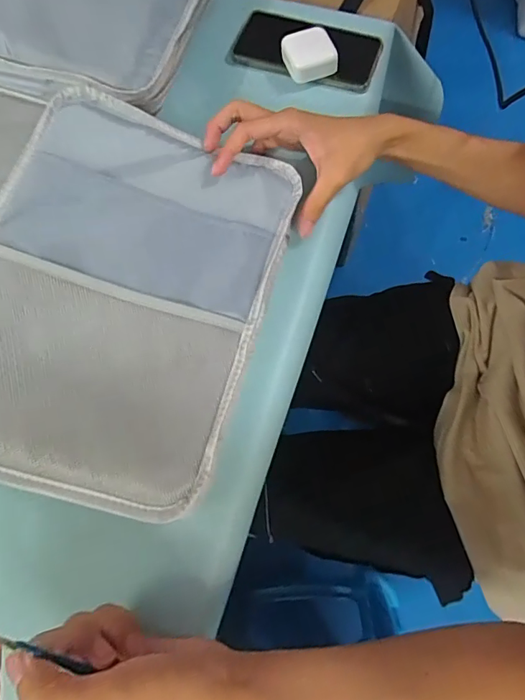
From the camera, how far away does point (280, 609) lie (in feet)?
2.892

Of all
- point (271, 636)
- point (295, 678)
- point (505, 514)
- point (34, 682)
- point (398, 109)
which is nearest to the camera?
point (34, 682)

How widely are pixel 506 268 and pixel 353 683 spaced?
441 mm

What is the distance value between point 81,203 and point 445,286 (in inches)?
16.67

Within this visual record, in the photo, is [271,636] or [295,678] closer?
[295,678]

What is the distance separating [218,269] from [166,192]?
3.30 inches

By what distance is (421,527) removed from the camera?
50.7 cm

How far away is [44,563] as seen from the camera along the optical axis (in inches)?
14.93

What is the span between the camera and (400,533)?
1.699ft

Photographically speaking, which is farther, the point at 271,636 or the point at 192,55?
the point at 271,636

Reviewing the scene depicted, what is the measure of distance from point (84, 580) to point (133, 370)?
0.492ft

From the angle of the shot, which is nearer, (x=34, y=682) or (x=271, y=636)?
(x=34, y=682)

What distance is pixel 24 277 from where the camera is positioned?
36.8 centimetres

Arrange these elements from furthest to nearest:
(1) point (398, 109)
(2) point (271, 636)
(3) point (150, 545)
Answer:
(2) point (271, 636) → (1) point (398, 109) → (3) point (150, 545)

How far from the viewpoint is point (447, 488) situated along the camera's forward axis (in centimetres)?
49.6

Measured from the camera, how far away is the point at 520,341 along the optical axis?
483mm

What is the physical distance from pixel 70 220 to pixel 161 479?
0.215m

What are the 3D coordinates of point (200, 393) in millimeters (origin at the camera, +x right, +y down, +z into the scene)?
(-46, 30, 368)

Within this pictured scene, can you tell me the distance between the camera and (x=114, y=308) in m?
0.378

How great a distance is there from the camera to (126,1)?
0.451m

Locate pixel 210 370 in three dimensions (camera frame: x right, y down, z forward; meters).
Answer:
(-0.039, 0.012, 0.372)

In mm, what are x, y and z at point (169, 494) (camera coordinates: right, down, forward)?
(-63, 97, 349)

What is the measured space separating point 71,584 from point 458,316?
1.507 ft
